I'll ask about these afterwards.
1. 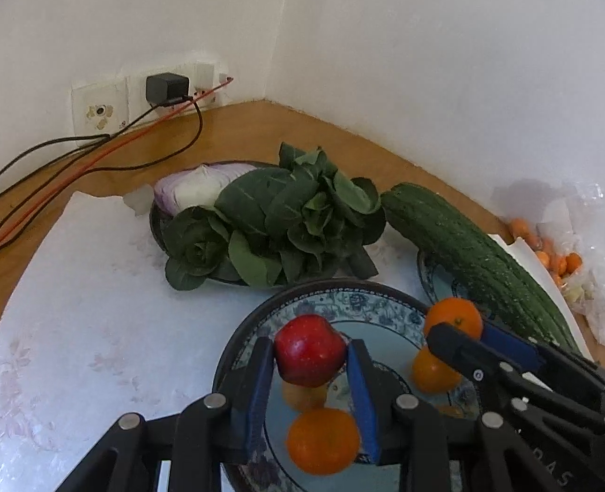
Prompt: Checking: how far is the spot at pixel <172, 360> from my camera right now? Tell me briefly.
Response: 14.5 cm from the camera.

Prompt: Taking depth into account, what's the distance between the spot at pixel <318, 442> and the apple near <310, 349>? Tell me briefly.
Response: approx 4.4 cm

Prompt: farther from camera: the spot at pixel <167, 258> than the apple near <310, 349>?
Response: Yes.

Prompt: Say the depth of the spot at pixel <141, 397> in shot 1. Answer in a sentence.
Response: Its depth is about 12.3 cm.

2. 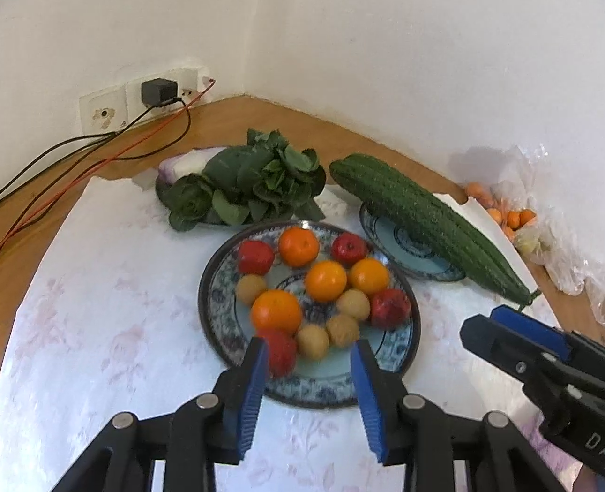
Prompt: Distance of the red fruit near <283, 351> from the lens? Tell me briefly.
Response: 16.4 cm from the camera.

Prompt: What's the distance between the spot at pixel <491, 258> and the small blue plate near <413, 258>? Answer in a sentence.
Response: It comes to 9.2 cm.

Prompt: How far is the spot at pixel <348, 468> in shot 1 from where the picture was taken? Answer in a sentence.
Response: Its depth is about 11.6 cm.

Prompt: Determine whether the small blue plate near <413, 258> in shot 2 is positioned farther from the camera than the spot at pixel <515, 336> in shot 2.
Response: Yes.

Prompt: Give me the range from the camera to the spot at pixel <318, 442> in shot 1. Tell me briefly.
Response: 10.2 cm, roughly.

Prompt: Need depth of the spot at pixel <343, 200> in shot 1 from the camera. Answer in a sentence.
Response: It's 18.4 cm away.

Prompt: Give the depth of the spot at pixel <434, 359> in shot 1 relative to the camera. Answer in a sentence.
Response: Its depth is about 14.8 cm.

